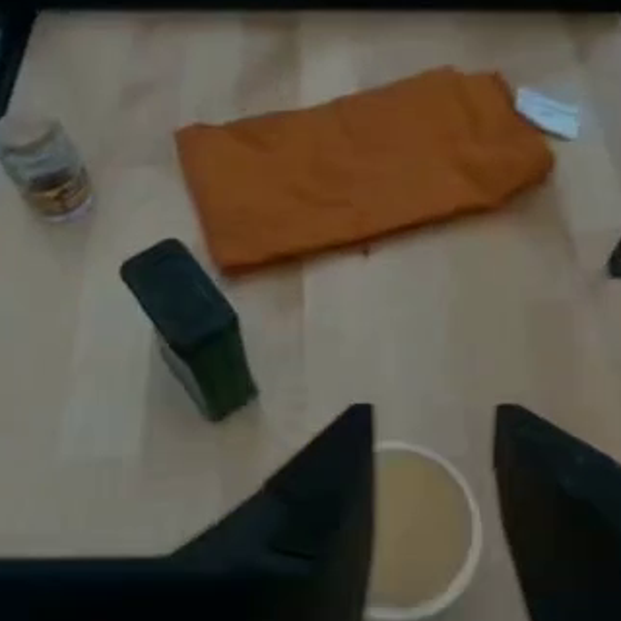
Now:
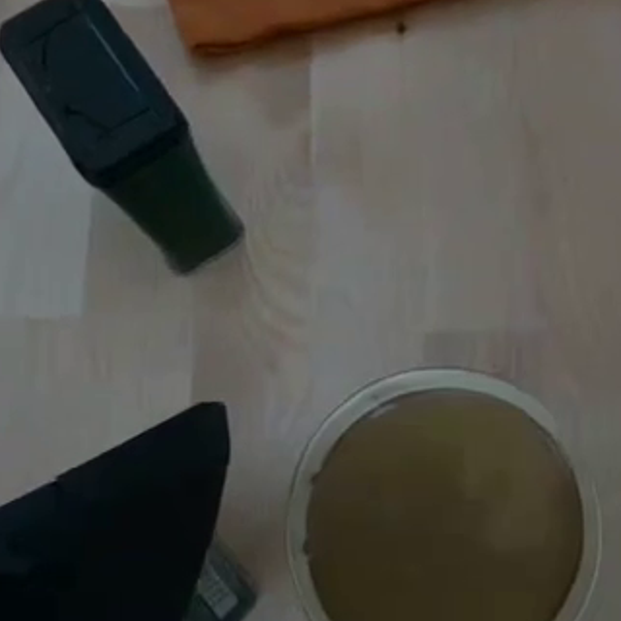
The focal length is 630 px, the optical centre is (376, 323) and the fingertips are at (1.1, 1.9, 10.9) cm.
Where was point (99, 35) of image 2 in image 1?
[185, 268]
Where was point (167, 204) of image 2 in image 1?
[218, 371]
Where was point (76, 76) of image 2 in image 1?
[171, 292]
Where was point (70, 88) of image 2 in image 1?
[167, 298]
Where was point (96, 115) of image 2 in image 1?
[181, 313]
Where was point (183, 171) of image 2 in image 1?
[232, 349]
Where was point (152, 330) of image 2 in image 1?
[191, 463]
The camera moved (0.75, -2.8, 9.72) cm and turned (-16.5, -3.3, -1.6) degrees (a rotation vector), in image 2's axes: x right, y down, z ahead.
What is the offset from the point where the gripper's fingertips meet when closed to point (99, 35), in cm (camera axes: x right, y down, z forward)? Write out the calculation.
In image 1: (185, 268)
Lens distortion: small
Corrected for the turn = (185, 268) rotated by (16.5, 3.3, 1.6) degrees = (216, 72)
Disparity in x = 216 - 99 = 117 px
Pixels from centre = 216 - 376 = -160 px
Depth = (focal length · move right - pixels from centre · move ahead) / disparity = (630 · 0.75 - (-160) · 9.72) / 117 = (472.5 - (-1555.2)) / 117 = 2027.7 / 117 = 17.3 cm
Right of the camera = (x - centre x) · depth / focal length = (99 - 376) · 17.3 / 630 = -7.6 cm
Down from the camera = (y - centre y) · depth / focal length = (35 - 323) · 17.3 / 630 = -7.9 cm
From the fingertips = (right, down, depth) - fingertips = (-7.6, -7.9, 17.3) - (1.1, 1.9, 10.9) = (-8.7, -9.8, 6.4) cm
Between the fingers? no
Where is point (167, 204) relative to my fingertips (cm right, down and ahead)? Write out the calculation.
In image 1: (218, 371)
Lens distortion: small
Corrected for the turn = (218, 371) rotated by (16.5, 3.3, 1.6) degrees = (255, 184)
Disparity in x = 255 - 167 = 88 px
Pixels from centre = 255 - 376 = -121 px
Depth = (focal length · move right - pixels from centre · move ahead) / disparity = (630 · 0.75 - (-121) · 9.72) / 88 = (472.5 - (-1176.12)) / 88 = 1648.62 / 88 = 18.7 cm
Right of the camera = (x - centre x) · depth / focal length = (167 - 376) · 18.7 / 630 = -6.2 cm
Down from the camera = (y - centre y) · depth / focal length = (204 - 323) · 18.7 / 630 = -3.5 cm
From the fingertips = (right, down, depth) - fingertips = (-6.2, -3.5, 18.7) - (1.1, 1.9, 10.9) = (-7.3, -5.4, 7.8) cm
Between the fingers? no
